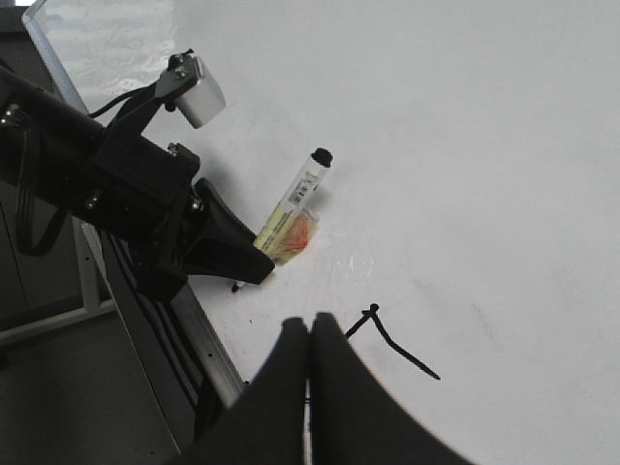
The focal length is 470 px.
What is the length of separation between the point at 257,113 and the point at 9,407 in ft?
4.003

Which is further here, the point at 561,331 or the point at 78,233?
the point at 78,233

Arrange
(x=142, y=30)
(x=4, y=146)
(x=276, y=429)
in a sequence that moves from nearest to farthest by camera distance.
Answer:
(x=276, y=429)
(x=4, y=146)
(x=142, y=30)

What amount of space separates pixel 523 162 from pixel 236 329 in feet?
0.741

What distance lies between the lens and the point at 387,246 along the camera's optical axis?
0.317 m

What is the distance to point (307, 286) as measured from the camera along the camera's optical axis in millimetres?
335

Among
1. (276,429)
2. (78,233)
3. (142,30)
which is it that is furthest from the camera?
(78,233)

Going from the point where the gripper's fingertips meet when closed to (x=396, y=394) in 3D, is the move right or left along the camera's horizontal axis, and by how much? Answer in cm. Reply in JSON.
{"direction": "right", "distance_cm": 4.8}

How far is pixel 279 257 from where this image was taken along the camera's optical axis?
0.353 m

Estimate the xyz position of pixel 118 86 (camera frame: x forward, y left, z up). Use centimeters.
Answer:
(54.1, 22.1, 15.4)

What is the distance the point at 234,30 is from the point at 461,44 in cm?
23.6

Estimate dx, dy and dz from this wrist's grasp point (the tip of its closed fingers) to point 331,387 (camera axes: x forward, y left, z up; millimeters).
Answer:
(-37, -2, 4)

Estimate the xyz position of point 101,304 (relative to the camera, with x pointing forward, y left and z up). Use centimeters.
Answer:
(127.7, 56.9, -22.0)

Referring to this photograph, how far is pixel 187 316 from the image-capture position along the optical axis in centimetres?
37.1

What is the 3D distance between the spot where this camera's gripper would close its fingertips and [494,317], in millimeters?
186

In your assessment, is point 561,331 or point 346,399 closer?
point 346,399

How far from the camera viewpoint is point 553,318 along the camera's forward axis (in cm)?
25.7

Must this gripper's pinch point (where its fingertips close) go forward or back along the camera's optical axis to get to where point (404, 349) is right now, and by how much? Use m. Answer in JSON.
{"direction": "forward", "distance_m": 0.172}

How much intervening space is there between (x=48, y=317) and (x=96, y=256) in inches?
16.97

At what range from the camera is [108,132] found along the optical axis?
279 mm

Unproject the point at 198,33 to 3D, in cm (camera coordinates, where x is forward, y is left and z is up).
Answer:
(50.8, 12.3, 20.1)

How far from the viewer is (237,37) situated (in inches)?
18.55

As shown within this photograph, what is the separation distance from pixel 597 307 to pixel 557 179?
0.251 feet

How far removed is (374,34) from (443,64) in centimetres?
7.2

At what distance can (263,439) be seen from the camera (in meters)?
0.065

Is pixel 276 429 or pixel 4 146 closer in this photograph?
pixel 276 429

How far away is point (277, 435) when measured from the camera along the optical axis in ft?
0.218
